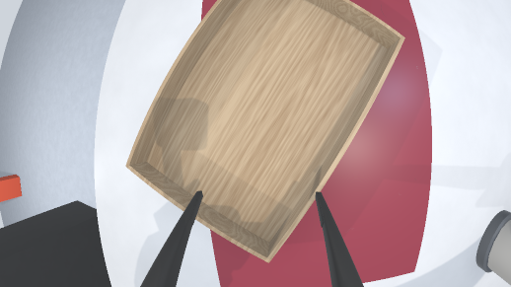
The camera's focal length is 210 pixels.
<question>Lateral offset, tool tip to the spot at 200,68 (inches)? Use signs: + is right.</question>
<answer>-2.1</answer>
<question>Determine if the spot at 204,243 is positioned left of the end effector. Reply YES or NO.</question>
<answer>YES</answer>
<question>Looking at the image, how far left or right of the fingertips is the tray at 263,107 (inches)? Use signs: + is right.</question>
<answer>0.1</answer>
<question>Is the spot at 133,4 sitting left or right of the fingertips?</question>
<answer>left</answer>
<question>Along the approach axis, how far is the spot at 204,243 ahead of the jaws (inches)?</question>
<answer>0.3</answer>
